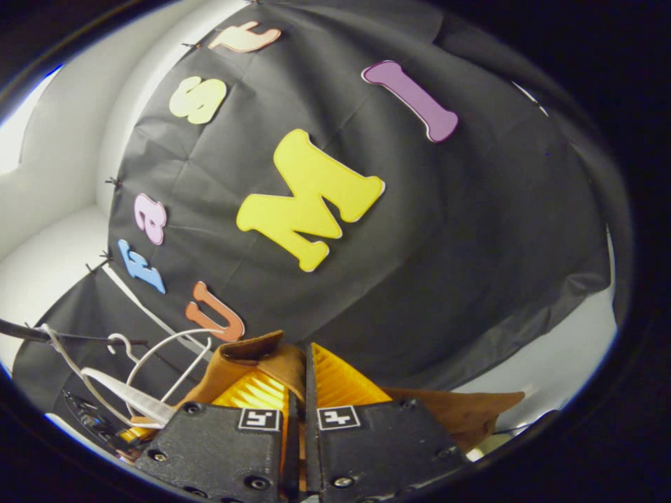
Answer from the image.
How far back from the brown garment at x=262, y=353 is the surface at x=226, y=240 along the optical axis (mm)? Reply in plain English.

495 millimetres more distance.

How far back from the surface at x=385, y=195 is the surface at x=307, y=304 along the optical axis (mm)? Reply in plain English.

136 millimetres more distance.

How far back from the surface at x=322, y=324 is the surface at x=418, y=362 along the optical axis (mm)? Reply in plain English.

151 millimetres more distance.

